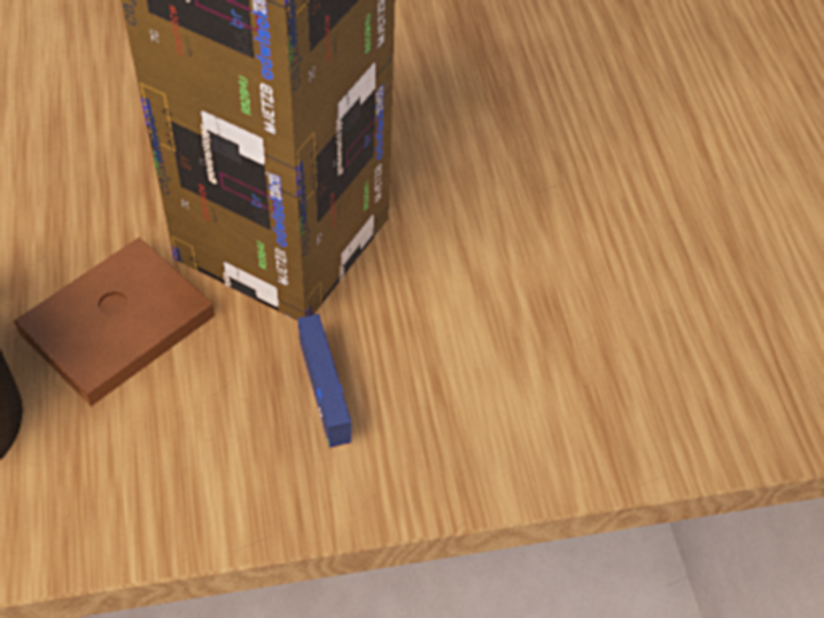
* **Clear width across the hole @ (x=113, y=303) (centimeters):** 1.6 centimetres
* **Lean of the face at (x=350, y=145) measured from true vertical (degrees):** 0°
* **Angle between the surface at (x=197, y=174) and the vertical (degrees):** 0°
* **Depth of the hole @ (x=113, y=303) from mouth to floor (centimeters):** 0.3 centimetres
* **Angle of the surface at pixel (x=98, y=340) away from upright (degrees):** 90°
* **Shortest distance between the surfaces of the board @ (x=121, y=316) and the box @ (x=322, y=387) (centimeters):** 5.1 centimetres
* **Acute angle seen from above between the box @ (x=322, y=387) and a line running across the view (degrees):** 74°
